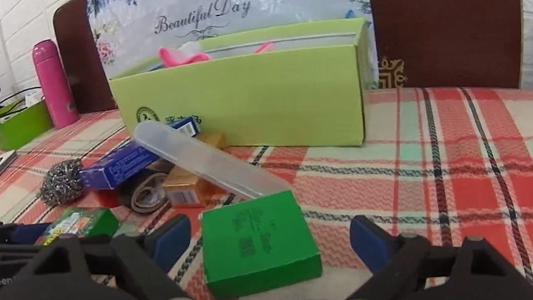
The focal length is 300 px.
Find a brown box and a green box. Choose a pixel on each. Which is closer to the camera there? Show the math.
Brown box: pixel (185, 189), depth ≈ 21.9 cm
Green box: pixel (258, 244), depth ≈ 14.4 cm
Comparison: 14.4 < 21.9
Closer to the camera: green box
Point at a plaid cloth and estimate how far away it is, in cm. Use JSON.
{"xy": [448, 164], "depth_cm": 20.9}
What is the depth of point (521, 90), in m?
0.285
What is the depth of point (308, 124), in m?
0.261
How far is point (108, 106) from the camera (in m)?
0.571
